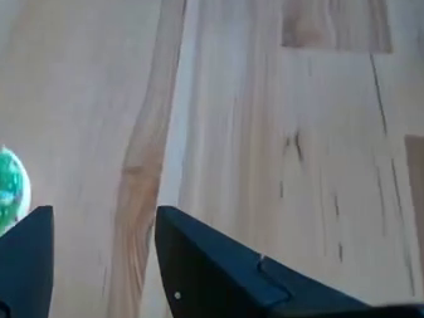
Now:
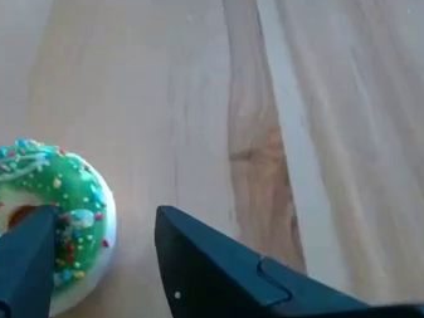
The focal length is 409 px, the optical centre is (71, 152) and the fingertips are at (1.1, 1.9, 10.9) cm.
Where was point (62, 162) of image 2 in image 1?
out of view
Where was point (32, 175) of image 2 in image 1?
out of view
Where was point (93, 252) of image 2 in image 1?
[6, 222]
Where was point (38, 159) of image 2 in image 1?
out of view
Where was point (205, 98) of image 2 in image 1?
[119, 118]
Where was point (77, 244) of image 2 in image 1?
out of view
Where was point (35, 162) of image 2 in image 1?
out of view
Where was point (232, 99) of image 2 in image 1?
[138, 123]
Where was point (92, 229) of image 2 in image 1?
[9, 207]
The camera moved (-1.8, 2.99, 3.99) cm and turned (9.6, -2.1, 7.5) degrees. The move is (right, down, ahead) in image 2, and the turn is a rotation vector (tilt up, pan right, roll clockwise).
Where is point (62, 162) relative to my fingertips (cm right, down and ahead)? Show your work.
Match in image 1: out of view, so can't triangulate
Estimated depth ≈ 11.7 cm
Right of the camera = (x - centre x) × depth / focal length = (62 - 71) × 11.7 / 409 = -0.3 cm
Down from the camera = (y - centre y) × depth / focal length = (162 - 152) × 11.7 / 409 = 0.3 cm
From the fingertips = (right, down, depth) - fingertips = (-0.3, 0.3, 11.7) - (1.1, 1.9, 10.9) = (-1.4, -1.6, 0.8) cm
Would closing now pinch that exact spot? maybe
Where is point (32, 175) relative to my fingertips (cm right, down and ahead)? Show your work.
Match in image 1: out of view, so can't triangulate
Estimated depth ≈ 11.7 cm
Right of the camera = (x - centre x) × depth / focal length = (32 - 71) × 11.7 / 409 = -1.1 cm
Down from the camera = (y - centre y) × depth / focal length = (175 - 152) × 11.7 / 409 = 0.7 cm
From the fingertips = (right, down, depth) - fingertips = (-1.1, 0.7, 11.7) - (1.1, 1.9, 10.9) = (-2.2, -1.2, 0.8) cm
Would closing now pinch that exact spot? maybe
